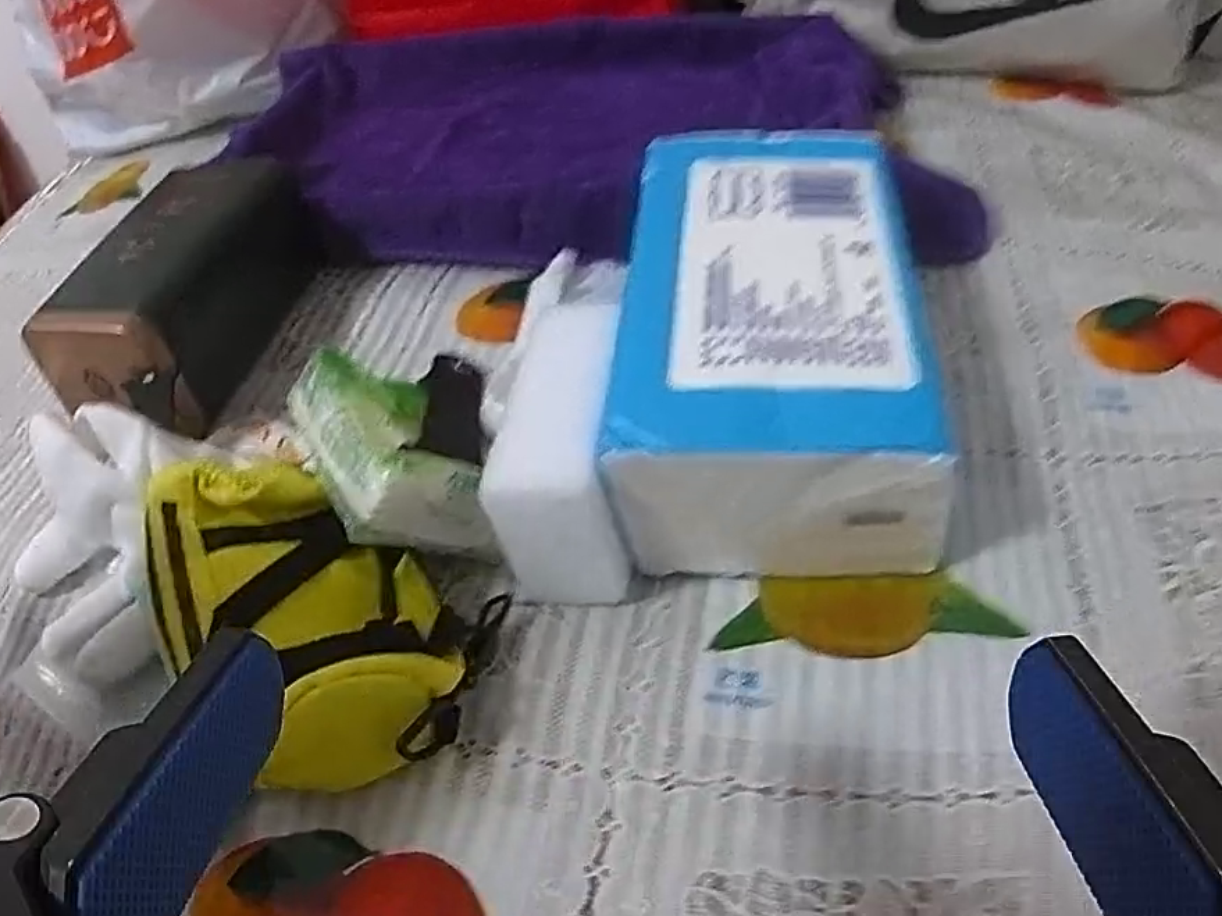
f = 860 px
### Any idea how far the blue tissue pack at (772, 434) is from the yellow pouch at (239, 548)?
~5.9 inches

